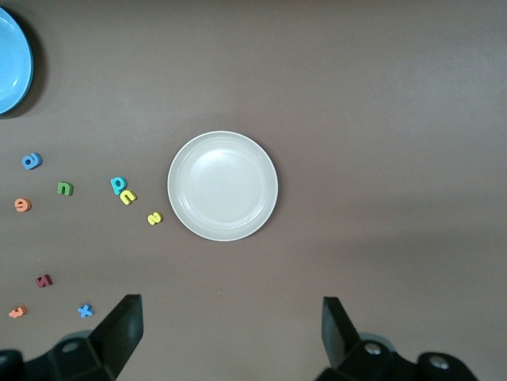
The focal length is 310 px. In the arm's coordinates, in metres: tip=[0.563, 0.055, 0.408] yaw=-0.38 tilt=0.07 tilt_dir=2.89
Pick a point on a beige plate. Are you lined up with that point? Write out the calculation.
Beige plate: pixel (223, 186)
Going straight down, the gripper lands at: (261, 197)
Offset right in the image ≈ -0.071 m
Offset up in the image ≈ 0.019 m
Image right, in the arm's axes = (cos(yaw), sin(yaw)) = (cos(-0.38), sin(-0.38)) = (0.929, -0.371)
Image up, in the arm's axes = (-sin(yaw), cos(yaw)) = (0.371, 0.929)
Move = offset right · image right + offset up · image up = -0.071 · (0.929, -0.371) + 0.019 · (0.371, 0.929) = (-0.059, 0.044) m
Target = tip + move = (0.563, 0.055) + (-0.059, 0.044) = (0.504, 0.099) m
Length of the move = √((-0.059)² + 0.044²) = 0.074 m
Lined up (within 0.02 m)? 0.074 ≥ 0.02, so no
